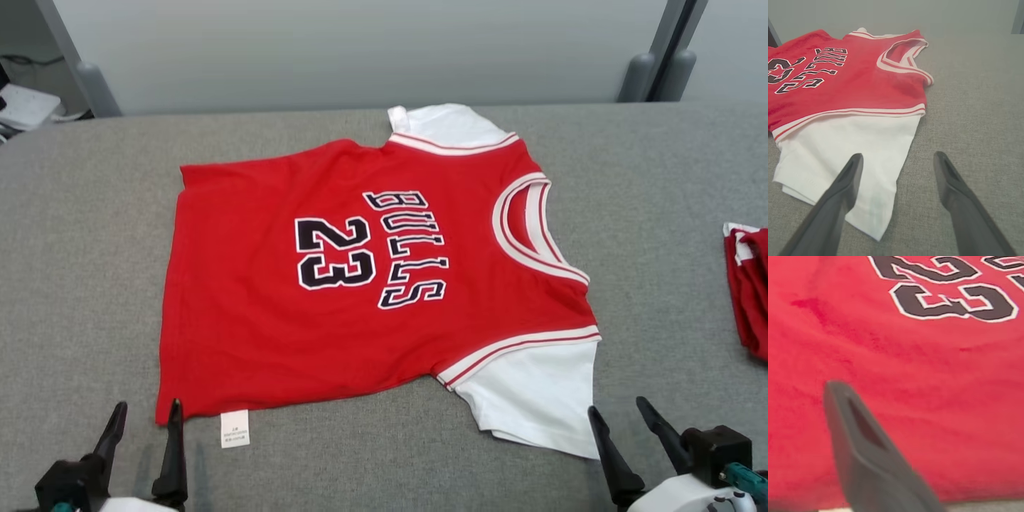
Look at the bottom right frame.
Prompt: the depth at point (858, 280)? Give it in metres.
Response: 0.291 metres, roughly.

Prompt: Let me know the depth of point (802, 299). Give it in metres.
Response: About 0.269 metres from the camera.

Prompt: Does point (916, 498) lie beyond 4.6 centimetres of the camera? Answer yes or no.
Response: Yes.

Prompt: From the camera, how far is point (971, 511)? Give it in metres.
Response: It's roughly 0.201 metres from the lens.

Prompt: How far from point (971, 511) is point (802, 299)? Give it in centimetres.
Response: They're about 15.7 centimetres apart.

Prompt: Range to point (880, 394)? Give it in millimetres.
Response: The depth is 226 millimetres.

